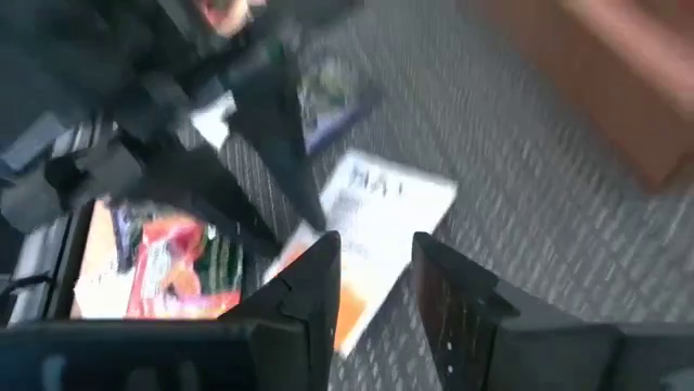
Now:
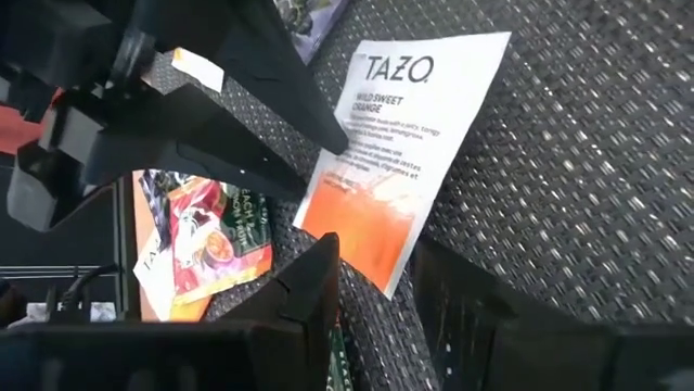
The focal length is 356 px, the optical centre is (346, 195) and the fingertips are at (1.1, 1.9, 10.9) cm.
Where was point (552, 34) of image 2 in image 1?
[481, 198]
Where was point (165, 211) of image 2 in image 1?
[133, 238]
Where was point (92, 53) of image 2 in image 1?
[158, 115]
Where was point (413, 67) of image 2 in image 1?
[387, 186]
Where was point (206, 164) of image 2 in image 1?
[204, 210]
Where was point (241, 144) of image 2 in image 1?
[236, 202]
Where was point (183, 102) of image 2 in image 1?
[204, 157]
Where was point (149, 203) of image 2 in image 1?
[114, 227]
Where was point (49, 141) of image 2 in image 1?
[86, 165]
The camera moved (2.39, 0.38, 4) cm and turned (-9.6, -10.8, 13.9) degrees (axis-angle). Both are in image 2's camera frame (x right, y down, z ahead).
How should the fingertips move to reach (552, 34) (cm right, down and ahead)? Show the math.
In image 1: (481, 198)
Lens distortion: small
Without the rotation = (481, 198) rotated by (9.6, 10.8, -13.9) degrees = (557, 90)
Disparity in y = 90 − 34 = 56 px
Pixels from centre = 90 − 195 = -105 px
Depth = (focal length × move down − pixels from centre × move ahead) / disparity = (356 × 0.38 − (-105) × 4) / 56 = (135.28 − (-420)) / 56 = 555.28 / 56 = 9.9 cm
Right of the camera = (x − centre x) × depth / focal length = (552 − 346) × 9.9 / 356 = 5.7 cm
Down from the camera = (y − centre y) × depth / focal length = (34 − 195) × 9.9 / 356 = -4.5 cm
From the fingertips = (right, down, depth) − fingertips = (5.7, -4.5, 9.9) − (1.1, 1.9, 10.9) = (4.6, -6.4, -1.0) cm
Is that point where the fingertips would close? no
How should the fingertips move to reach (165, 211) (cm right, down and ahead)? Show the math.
In image 1: (133, 238)
Lens distortion: small
Without the rotation = (133, 238) rotated by (9.6, 10.8, -13.9) degrees = (225, 215)
Disparity in x = 225 − 165 = 60 px
Pixels from centre = 225 − 346 = -121 px
Depth = (focal length × move right − pixels from centre × move ahead) / disparity = (356 × 2.39 − (-121) × 4) / 60 = (850.84 − (-484)) / 60 = 1334.84 / 60 = 22.2 cm
Right of the camera = (x − centre x) × depth / focal length = (165 − 346) × 22.2 / 356 = -11.3 cm
Down from the camera = (y − centre y) × depth / focal length = (211 − 195) × 22.2 / 356 = 1.0 cm
From the fingertips = (right, down, depth) − fingertips = (-11.3, 1.0, 22.2) − (1.1, 1.9, 10.9) = (-12.4, -0.9, 11.3) cm
Is that point where the fingertips would close? no
